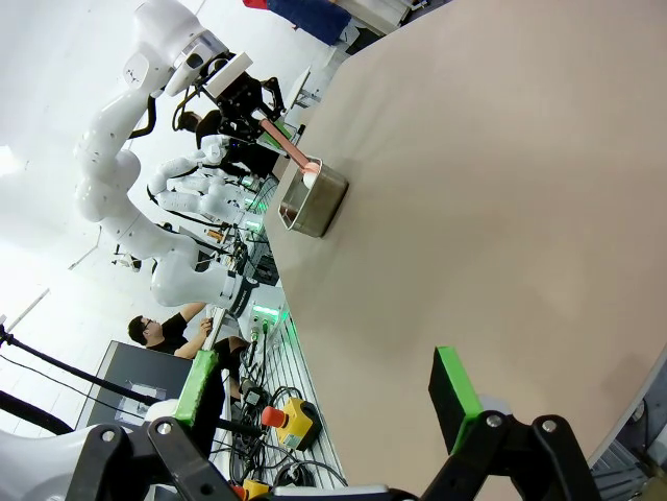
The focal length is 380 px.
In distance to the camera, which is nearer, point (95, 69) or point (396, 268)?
point (396, 268)

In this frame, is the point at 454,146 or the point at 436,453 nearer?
the point at 436,453

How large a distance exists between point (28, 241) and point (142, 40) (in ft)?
18.115

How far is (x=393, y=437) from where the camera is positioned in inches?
11.04

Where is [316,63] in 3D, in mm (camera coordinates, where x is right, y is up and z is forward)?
(-259, 2791, 4929)

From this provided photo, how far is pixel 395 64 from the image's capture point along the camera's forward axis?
0.642 meters

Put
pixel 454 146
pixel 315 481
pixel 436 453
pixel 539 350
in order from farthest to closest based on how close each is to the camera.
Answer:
pixel 315 481 > pixel 454 146 > pixel 436 453 > pixel 539 350

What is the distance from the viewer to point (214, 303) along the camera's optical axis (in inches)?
42.21

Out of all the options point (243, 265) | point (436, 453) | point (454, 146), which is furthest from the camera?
point (243, 265)

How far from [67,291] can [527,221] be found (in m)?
5.329

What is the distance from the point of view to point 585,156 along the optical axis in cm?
21.2

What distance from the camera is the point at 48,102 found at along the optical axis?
3.828 meters

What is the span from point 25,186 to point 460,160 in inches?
227.98

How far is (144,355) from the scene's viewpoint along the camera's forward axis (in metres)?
1.289

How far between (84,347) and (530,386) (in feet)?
15.564

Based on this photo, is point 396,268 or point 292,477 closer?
point 396,268

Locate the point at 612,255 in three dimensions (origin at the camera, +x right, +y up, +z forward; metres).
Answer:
(0.159, 0.002, 0.174)

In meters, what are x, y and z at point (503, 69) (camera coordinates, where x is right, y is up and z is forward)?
(0.176, 0.196, 0.331)

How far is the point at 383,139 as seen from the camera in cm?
55.3

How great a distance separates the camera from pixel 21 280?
366.0 centimetres

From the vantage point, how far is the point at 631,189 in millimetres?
172

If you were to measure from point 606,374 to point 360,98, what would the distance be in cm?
73.0

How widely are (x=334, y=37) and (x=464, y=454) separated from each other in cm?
324.9
